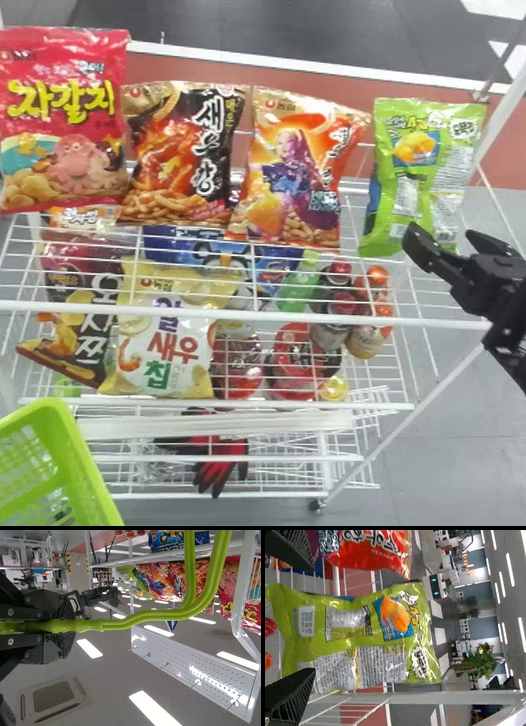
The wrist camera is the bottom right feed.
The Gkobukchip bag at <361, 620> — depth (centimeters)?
28
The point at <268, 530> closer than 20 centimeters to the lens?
Yes
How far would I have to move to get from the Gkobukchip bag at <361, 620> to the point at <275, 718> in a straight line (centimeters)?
19
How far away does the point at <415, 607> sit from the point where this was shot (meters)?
0.31
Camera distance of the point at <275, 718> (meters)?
0.10
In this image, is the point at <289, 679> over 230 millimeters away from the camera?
No
